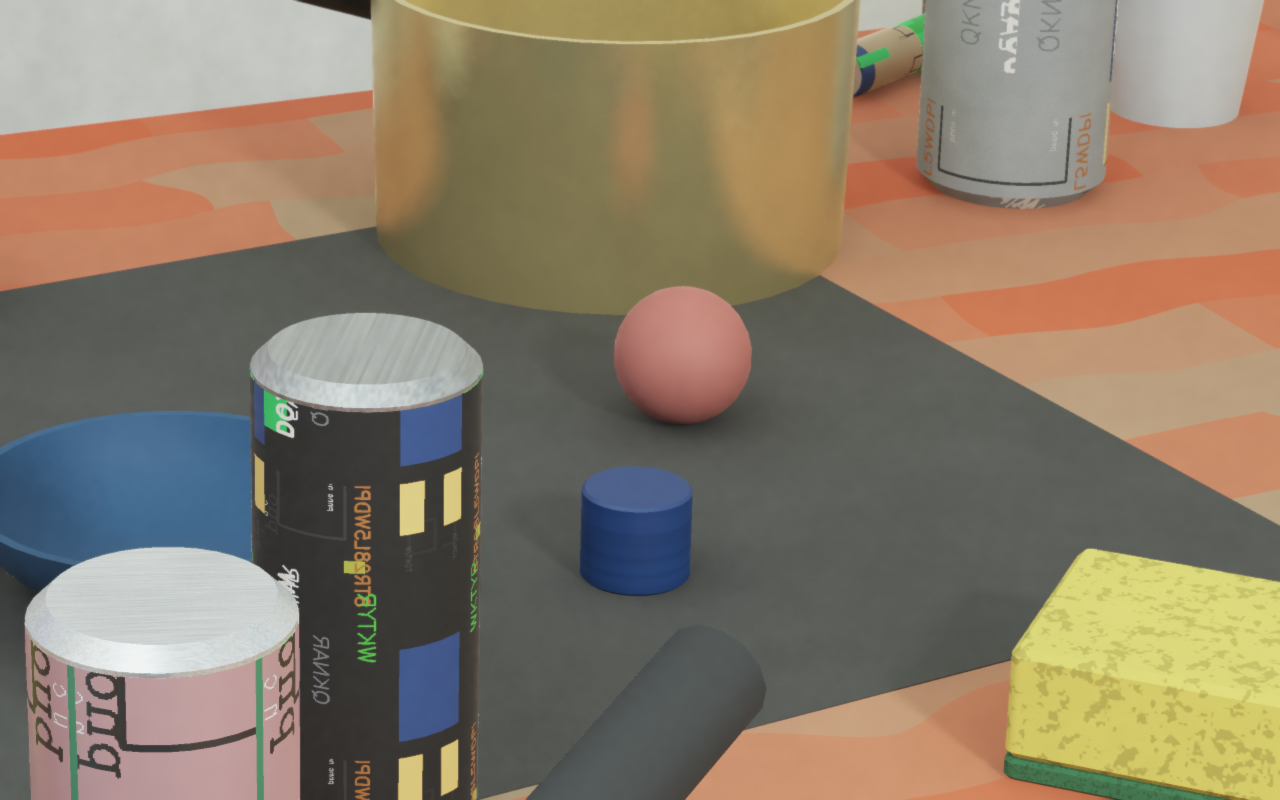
Query: Between the ball at 682,355 and the spot at pixel 413,346, which is further from where the shot was taken?
Result: My answer is the ball at 682,355.
Query: Which of the cylinder at 636,531 and the spot at pixel 214,602 is at the front, depth-wise?
Result: Pretty sure it's the spot at pixel 214,602.
Query: Is it the spot at pixel 974,185 or the spot at pixel 240,518 that's farther from the camera?
Result: The spot at pixel 974,185, by depth.
Query: distance camera the spot at pixel 447,55
A rough figure will do.
Result: Its depth is about 1.24 m.
